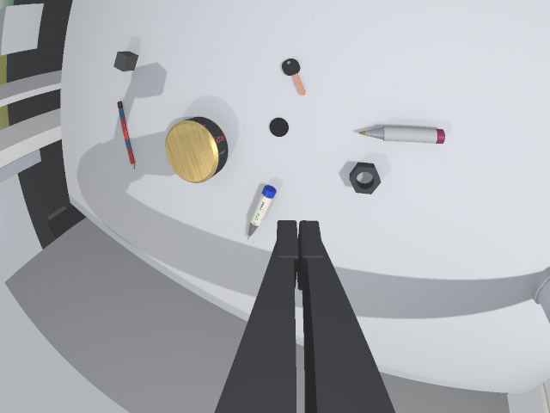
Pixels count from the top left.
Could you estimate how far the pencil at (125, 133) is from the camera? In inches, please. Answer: 13.4 inches.
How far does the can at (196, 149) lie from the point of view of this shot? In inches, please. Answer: 11.1 inches.
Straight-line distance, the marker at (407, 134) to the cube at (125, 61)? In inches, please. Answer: 15.0 inches.
